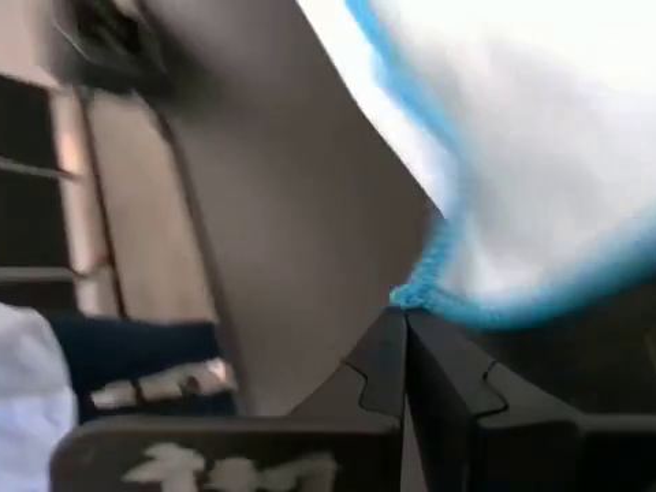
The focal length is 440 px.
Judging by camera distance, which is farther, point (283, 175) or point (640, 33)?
point (283, 175)

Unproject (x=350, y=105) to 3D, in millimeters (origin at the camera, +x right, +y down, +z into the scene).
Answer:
(8, -51, 160)

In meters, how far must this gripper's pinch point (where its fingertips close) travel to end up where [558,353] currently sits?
0.041

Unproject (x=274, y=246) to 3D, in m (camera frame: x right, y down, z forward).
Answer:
(-0.022, 0.000, 0.183)

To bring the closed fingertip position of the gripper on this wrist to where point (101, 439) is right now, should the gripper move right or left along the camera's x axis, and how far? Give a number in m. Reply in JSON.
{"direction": "left", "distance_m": 0.036}

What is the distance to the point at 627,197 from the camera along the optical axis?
0.325 feet

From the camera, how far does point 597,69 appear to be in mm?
105

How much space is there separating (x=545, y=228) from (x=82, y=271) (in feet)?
7.706

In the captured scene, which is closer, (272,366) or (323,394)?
(323,394)

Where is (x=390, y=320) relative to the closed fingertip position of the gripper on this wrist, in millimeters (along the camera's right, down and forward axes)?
(-5, -3, -15)

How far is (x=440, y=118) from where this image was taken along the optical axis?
134mm

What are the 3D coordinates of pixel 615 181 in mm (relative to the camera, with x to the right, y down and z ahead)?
(69, -16, 101)

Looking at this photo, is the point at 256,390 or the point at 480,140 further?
the point at 256,390

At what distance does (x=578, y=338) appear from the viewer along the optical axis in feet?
0.344

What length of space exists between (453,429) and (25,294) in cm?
231.0

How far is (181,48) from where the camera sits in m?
0.233

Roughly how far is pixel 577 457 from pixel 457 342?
47mm

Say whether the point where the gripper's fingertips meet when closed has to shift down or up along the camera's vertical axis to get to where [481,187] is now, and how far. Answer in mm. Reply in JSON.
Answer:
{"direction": "up", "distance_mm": 36}

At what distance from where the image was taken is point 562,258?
0.107m

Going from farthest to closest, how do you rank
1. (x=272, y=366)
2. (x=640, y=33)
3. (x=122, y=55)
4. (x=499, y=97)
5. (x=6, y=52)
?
1. (x=6, y=52)
2. (x=122, y=55)
3. (x=272, y=366)
4. (x=499, y=97)
5. (x=640, y=33)

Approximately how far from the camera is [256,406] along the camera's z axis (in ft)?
0.609

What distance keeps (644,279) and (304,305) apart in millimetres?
112

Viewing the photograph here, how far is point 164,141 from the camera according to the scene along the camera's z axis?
238 mm

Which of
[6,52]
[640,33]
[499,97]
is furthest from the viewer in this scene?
[6,52]

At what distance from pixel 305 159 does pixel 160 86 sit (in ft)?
0.391

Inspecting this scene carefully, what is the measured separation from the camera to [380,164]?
0.492 ft
